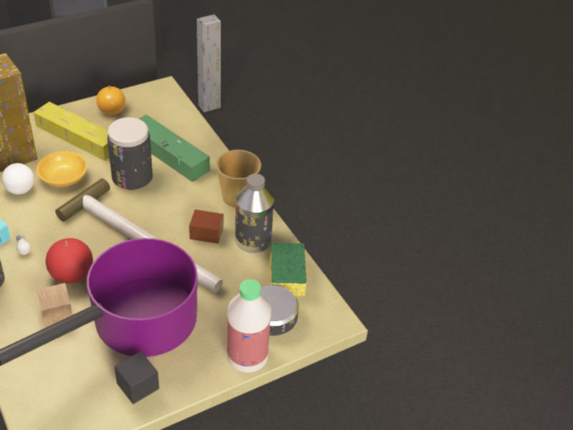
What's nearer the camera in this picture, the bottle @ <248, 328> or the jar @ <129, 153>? the bottle
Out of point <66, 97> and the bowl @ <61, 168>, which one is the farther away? point <66, 97>
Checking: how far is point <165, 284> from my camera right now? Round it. 141 centimetres
